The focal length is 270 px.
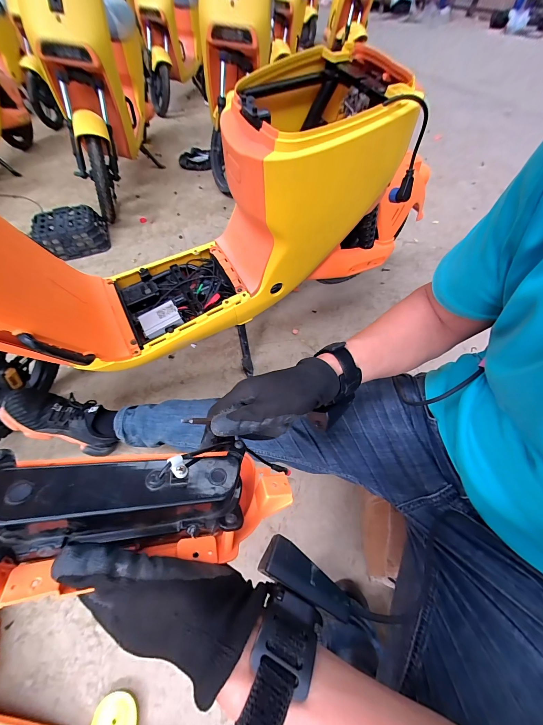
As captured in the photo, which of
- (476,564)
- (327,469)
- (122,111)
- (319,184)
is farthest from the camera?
(122,111)

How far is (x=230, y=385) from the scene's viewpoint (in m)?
0.841

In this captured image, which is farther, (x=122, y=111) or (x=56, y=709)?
(x=122, y=111)

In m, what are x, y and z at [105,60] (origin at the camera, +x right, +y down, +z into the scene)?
(-0.707, -1.275, 1.143)

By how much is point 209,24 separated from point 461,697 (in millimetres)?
2069

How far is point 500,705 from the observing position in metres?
0.196

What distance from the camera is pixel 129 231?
1385 mm

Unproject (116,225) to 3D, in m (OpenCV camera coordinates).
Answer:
(-0.823, -0.720, 1.416)

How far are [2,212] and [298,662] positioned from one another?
93.53 inches

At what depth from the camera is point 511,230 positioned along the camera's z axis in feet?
0.711

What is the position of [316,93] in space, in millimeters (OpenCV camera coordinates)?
(102, -615, 634)

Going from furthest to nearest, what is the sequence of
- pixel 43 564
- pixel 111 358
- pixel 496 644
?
pixel 111 358 > pixel 496 644 > pixel 43 564

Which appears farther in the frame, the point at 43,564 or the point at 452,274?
the point at 452,274

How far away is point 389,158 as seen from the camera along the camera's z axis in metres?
0.558

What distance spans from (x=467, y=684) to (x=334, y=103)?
0.967 metres

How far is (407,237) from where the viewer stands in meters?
1.240

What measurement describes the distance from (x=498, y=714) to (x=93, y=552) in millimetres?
305

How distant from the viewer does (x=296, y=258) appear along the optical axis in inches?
26.75

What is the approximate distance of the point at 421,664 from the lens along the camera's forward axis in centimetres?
22.4

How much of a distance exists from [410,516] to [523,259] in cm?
30.9

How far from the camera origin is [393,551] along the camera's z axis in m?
0.443

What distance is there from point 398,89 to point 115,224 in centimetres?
141.9

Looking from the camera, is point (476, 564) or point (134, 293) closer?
point (476, 564)
